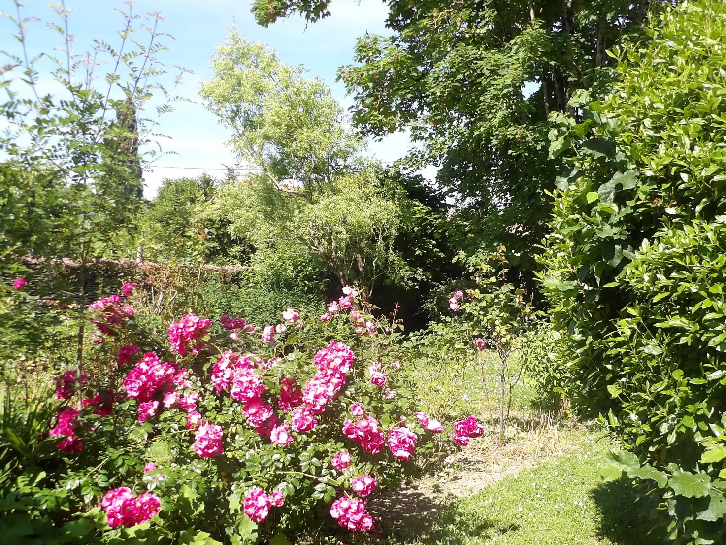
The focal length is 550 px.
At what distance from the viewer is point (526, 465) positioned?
4.90m

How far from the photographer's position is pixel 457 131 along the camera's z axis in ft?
33.6

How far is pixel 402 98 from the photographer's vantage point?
11.7m

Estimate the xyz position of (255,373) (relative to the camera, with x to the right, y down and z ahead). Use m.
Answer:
(-0.61, 0.59, 3.25)

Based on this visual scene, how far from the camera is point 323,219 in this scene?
12.4 m

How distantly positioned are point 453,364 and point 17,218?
17.2ft

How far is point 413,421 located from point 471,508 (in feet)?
3.16

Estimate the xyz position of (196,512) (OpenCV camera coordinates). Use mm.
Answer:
(-850, 1241, 2928)

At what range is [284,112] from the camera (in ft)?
47.3

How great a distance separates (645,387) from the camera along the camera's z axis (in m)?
2.37

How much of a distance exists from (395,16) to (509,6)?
124 inches

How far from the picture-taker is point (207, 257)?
1213 cm

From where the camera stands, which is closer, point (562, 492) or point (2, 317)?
point (2, 317)

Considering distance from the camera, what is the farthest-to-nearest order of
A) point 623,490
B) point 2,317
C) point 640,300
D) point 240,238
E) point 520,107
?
1. point 240,238
2. point 520,107
3. point 623,490
4. point 2,317
5. point 640,300

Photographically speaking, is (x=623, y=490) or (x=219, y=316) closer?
(x=623, y=490)

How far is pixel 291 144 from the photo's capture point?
1447 centimetres

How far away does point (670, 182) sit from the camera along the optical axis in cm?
228

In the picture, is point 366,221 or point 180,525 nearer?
point 180,525

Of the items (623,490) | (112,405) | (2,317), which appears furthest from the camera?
(623,490)

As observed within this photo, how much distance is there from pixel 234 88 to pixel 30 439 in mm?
14648

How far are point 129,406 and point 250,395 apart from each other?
2.38ft

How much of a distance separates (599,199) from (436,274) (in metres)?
11.2

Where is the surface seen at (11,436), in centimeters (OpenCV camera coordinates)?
(-156, 74, 263)
